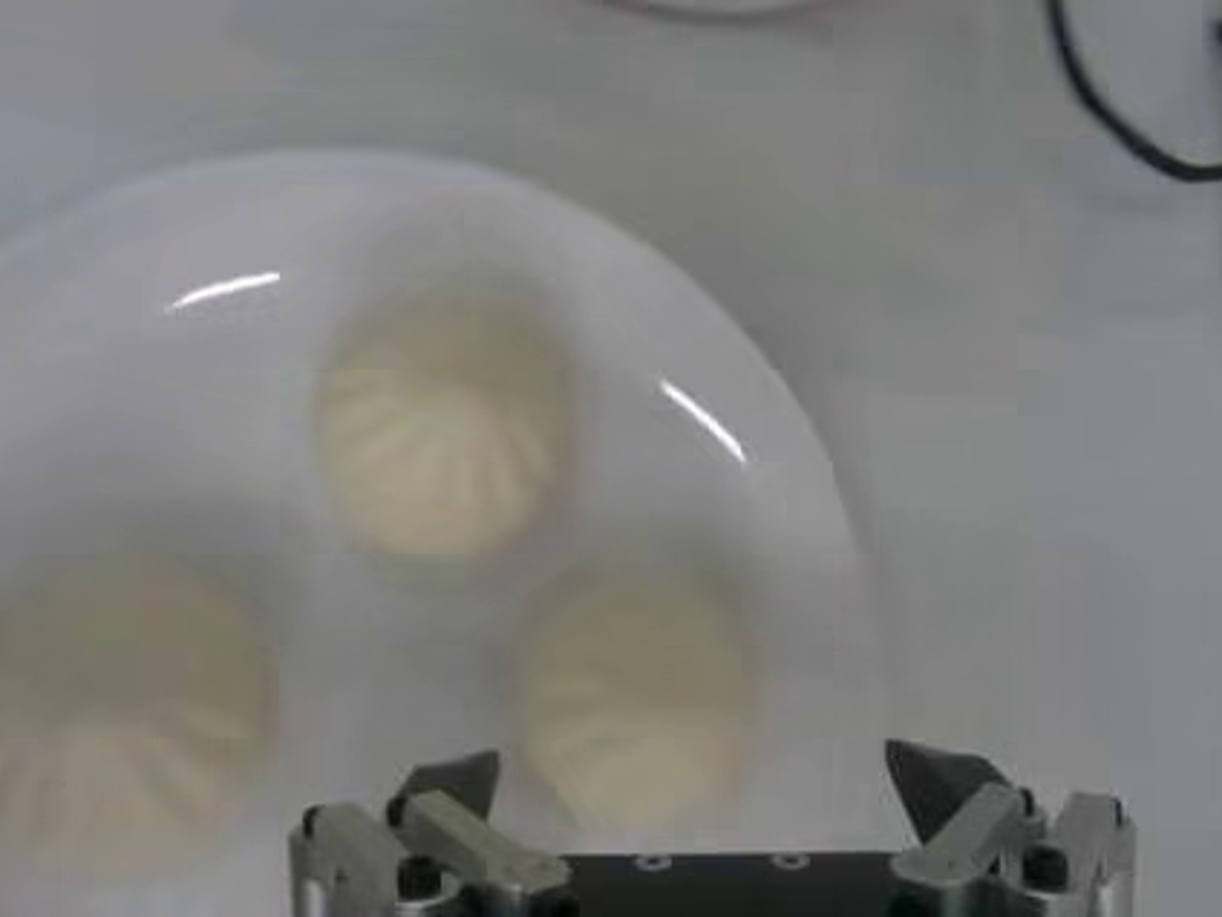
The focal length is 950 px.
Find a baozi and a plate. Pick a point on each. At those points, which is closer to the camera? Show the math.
Baozi: at (638, 693), depth ≈ 33.2 cm
Plate: at (159, 318), depth ≈ 28.1 cm
Compare the depths: 28.1 < 33.2
Closer to the camera: plate
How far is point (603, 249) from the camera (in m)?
0.330
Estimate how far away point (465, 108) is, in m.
0.342
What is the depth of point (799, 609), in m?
0.354
